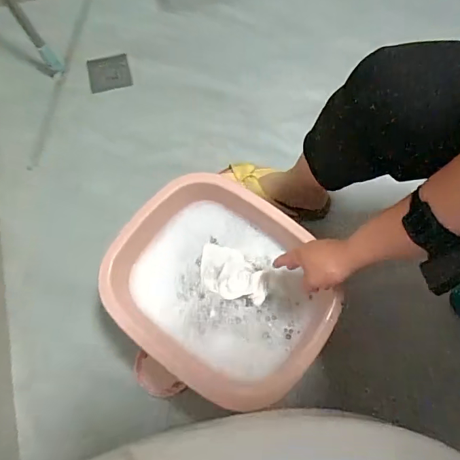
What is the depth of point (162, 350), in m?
0.656
